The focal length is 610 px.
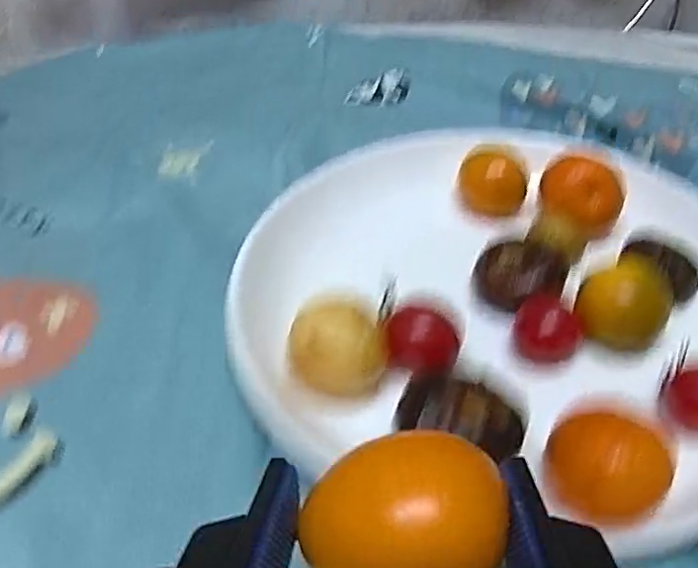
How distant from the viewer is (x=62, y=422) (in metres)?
0.225

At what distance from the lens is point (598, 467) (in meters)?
0.167

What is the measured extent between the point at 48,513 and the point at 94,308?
10.8cm

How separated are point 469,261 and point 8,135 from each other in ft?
1.313

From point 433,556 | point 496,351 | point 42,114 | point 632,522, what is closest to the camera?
point 433,556

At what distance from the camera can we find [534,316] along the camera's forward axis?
236 millimetres

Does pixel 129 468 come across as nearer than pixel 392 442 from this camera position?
No

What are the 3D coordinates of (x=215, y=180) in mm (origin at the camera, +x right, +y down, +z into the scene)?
(-81, -62, 355)

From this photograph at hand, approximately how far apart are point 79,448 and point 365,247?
168 mm

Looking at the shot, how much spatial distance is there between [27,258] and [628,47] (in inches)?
23.46

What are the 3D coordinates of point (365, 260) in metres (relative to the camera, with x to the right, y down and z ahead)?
(0.008, -0.012, 0.301)

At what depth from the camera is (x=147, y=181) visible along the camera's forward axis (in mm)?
354

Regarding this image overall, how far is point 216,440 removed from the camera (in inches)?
8.81

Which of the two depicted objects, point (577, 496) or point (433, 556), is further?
point (577, 496)

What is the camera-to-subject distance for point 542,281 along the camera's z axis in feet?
0.836

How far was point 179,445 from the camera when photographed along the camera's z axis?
0.726ft

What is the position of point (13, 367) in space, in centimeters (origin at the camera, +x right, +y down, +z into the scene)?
(-15.2, 3.5, 24.1)

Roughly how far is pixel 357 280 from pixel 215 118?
0.207 meters

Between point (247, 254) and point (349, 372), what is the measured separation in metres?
0.079

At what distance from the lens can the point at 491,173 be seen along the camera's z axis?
311mm

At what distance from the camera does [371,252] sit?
1.006 feet

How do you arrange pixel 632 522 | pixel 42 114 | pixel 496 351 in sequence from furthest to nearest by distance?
1. pixel 42 114
2. pixel 496 351
3. pixel 632 522
